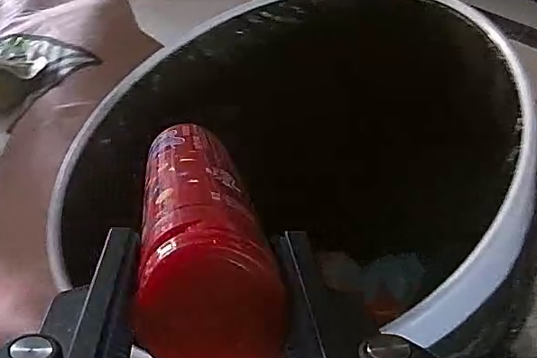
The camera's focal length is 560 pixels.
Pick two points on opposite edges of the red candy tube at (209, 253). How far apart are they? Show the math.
Real size ~ 2.7 cm
Endpoints: (139, 247), (276, 260)
Size in pixels = sqrt((276 - 139)**2 + (260 - 247)**2) = 138 px
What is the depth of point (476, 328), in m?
0.14
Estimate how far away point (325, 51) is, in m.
0.28
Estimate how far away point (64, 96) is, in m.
0.33
